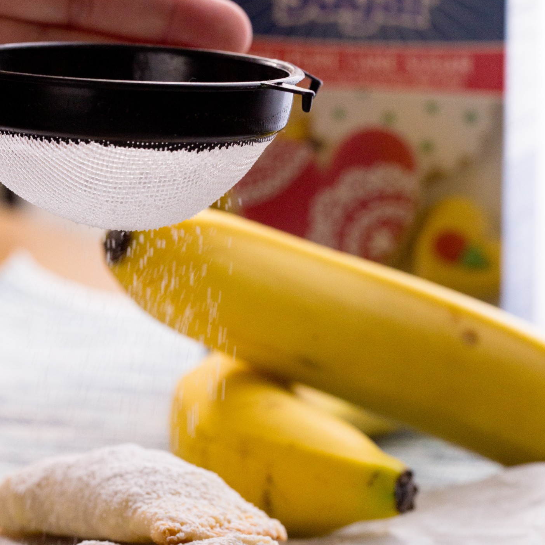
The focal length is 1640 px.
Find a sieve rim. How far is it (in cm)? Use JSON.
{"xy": [136, 86], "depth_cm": 37.0}
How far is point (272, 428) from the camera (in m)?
0.468
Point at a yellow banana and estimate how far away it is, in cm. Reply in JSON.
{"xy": [282, 451], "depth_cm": 46.1}
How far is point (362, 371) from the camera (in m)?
0.497
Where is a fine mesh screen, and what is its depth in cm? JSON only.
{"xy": [113, 176], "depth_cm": 39.6}
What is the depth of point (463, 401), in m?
0.497
